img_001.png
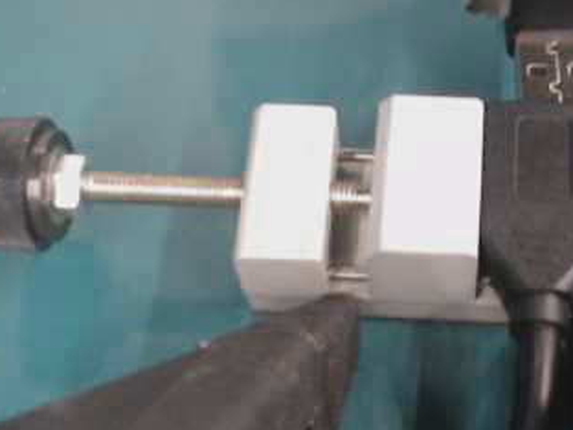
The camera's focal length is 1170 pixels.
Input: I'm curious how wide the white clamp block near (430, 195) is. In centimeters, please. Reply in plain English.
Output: From the image, the width of the white clamp block near (430, 195) is estimated at 1.4 centimeters.
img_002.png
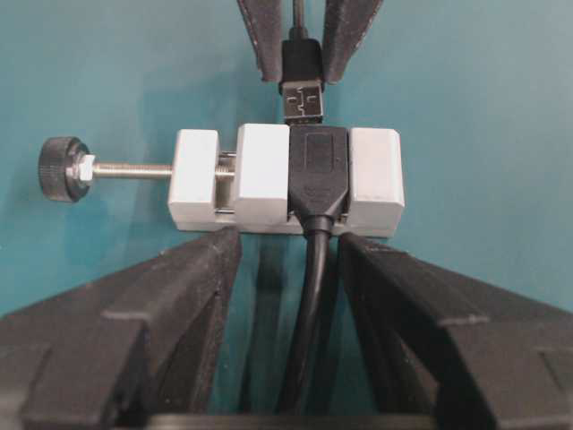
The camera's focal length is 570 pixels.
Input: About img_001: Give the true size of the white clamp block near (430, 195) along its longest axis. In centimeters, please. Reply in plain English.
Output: The span of the white clamp block near (430, 195) along its longest direction is 2.7 centimeters.
